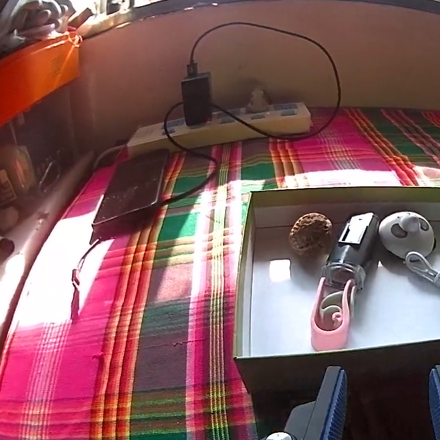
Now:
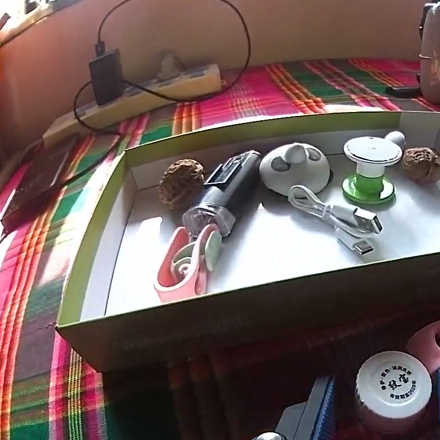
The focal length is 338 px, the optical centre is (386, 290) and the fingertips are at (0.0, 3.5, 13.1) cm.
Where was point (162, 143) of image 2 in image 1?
[288, 192]
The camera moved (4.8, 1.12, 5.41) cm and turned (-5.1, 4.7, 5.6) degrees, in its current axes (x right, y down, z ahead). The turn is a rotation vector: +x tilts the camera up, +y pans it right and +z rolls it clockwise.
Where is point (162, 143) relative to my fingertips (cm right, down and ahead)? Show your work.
Match in image 1: (288, 192)
Lens distortion: too large to triangulate
Depth ≈ 17.2 cm
Right of the camera ≈ -14.9 cm
Down from the camera ≈ -9.8 cm
Offset = (right, down, depth) - fingertips = (-14.9, -9.8, 17.2) - (0.0, 3.5, 13.1) = (-14.9, -13.3, 4.1) cm
Between the fingers? no
